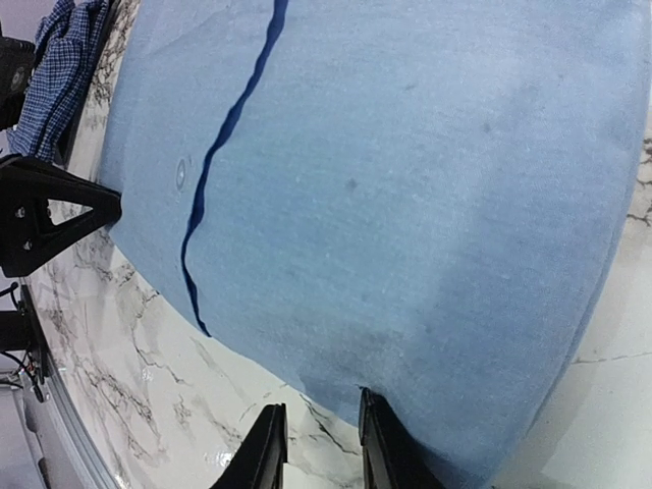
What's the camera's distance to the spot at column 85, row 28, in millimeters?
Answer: 262 millimeters
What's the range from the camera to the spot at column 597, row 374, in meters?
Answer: 0.063 meters
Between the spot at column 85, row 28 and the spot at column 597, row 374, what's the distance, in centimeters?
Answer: 44.8 centimeters
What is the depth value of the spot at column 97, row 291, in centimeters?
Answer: 22.4 centimeters
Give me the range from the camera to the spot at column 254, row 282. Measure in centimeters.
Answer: 11.9 centimeters
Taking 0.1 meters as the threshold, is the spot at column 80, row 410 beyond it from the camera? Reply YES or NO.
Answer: YES
